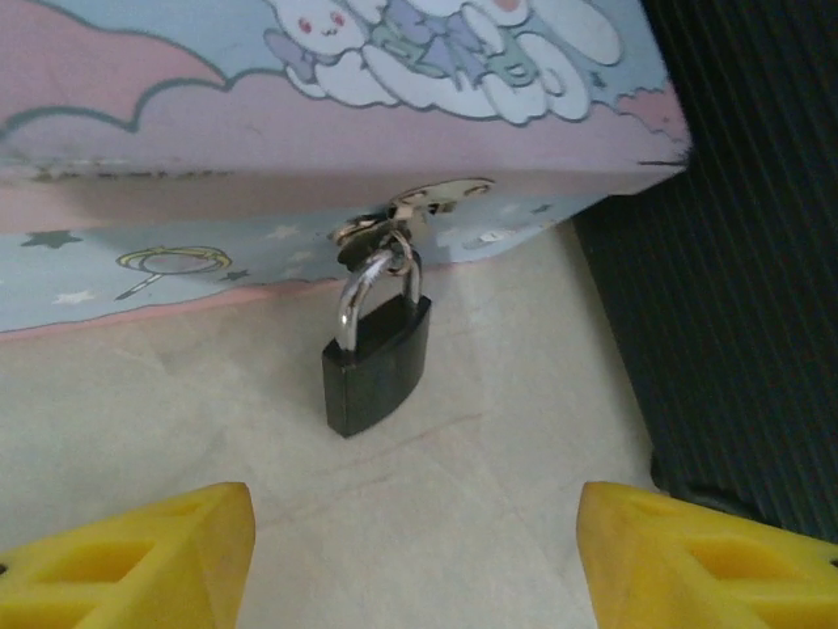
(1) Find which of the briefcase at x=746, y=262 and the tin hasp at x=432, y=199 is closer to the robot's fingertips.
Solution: tin hasp
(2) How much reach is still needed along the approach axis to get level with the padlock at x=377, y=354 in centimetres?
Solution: 3.7
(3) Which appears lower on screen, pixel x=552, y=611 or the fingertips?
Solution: pixel x=552, y=611
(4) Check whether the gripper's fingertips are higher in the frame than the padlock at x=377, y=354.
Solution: no
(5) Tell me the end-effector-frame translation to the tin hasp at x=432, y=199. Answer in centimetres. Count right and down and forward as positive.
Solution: [0.3, -5.0, 2.8]
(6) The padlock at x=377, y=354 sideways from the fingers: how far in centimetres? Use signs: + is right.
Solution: -0.9
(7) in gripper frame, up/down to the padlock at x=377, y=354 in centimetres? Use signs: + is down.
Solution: -1.1
